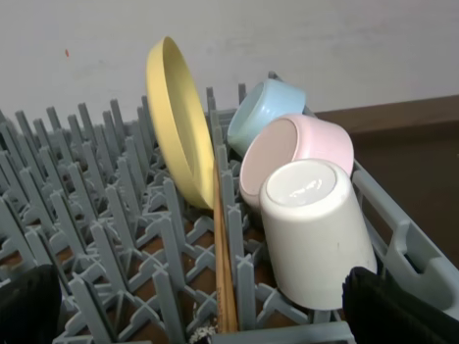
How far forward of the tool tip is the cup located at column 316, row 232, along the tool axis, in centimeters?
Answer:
~8.0 centimeters
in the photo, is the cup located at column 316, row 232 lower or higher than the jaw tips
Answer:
higher
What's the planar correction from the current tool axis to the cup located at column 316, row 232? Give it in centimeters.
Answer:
right: 6.7 centimeters, then down: 4.2 centimeters
